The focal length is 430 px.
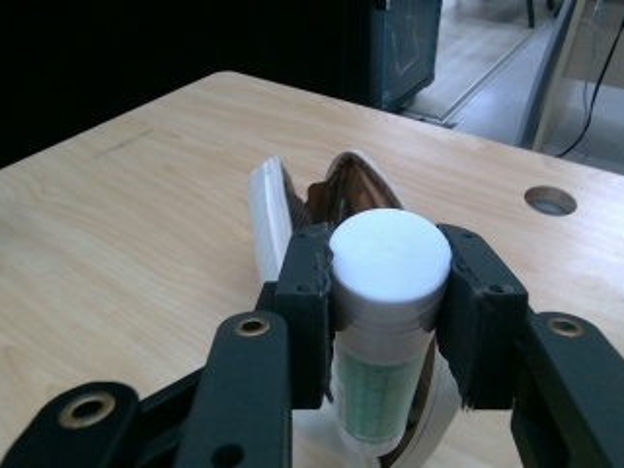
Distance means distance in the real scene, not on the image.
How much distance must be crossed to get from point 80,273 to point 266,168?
0.209m

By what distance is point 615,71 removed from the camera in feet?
4.142

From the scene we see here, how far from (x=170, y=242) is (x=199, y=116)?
25.8 centimetres

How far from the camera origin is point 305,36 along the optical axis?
1.370m

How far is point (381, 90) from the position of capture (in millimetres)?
1621

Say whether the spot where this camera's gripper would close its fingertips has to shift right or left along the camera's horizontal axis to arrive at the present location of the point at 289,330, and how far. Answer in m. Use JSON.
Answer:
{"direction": "left", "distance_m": 0.022}

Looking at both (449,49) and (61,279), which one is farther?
(449,49)

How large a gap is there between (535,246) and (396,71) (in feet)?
5.108

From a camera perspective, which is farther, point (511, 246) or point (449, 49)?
point (449, 49)

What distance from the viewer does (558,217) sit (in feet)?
1.250

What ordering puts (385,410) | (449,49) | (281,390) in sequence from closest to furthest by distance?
(281,390) → (385,410) → (449,49)

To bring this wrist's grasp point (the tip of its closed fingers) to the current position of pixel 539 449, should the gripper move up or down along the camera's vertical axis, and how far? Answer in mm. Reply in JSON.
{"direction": "down", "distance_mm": 28}

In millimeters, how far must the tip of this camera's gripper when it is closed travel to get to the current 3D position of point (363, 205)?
166

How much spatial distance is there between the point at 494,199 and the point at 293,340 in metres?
0.383

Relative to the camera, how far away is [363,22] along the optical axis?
55.12 inches

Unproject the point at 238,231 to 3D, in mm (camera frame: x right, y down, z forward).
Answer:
(-67, -3, 405)

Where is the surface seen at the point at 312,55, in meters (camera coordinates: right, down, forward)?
(0.006, -0.596, 1.417)

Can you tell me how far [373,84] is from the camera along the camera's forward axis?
1.556 meters

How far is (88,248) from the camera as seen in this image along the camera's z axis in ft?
1.325

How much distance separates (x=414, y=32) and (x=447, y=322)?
75.78 inches

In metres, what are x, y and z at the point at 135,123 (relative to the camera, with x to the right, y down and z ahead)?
(-0.236, -0.148, 0.590)

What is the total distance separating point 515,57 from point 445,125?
0.978m

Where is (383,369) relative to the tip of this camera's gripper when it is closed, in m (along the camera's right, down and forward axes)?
(-0.002, 0.026, -0.012)

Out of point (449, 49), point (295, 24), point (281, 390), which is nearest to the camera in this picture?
point (281, 390)

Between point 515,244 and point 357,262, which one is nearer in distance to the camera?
point 357,262

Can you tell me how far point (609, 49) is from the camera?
123.1cm

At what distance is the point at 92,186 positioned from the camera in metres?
0.483
